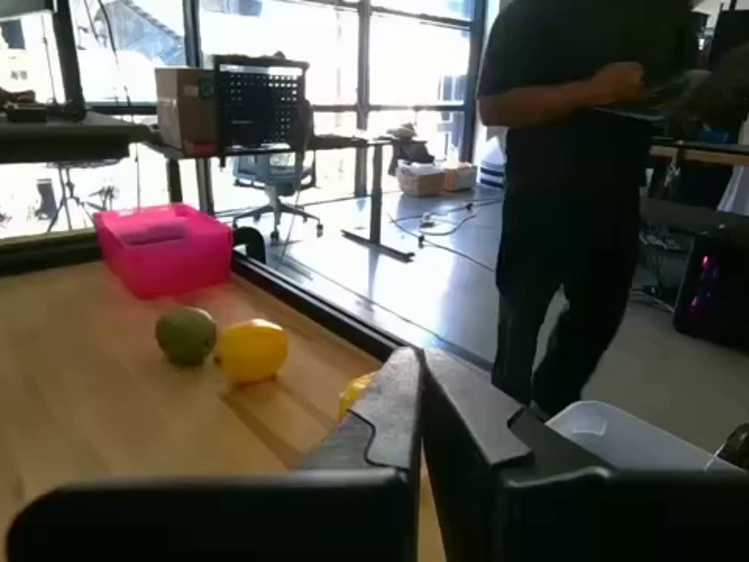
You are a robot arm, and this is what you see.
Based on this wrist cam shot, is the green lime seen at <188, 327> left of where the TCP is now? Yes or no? yes
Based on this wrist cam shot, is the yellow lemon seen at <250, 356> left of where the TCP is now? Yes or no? yes
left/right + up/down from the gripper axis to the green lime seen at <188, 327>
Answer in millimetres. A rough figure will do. left: 177 millimetres; down: 133 millimetres
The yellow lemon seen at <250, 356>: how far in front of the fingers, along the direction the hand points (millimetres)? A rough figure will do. 263 millimetres
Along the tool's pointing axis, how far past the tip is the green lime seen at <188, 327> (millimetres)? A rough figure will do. 299 millimetres
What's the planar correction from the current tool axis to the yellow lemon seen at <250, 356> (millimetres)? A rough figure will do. left: 115 millimetres; down: 142 millimetres
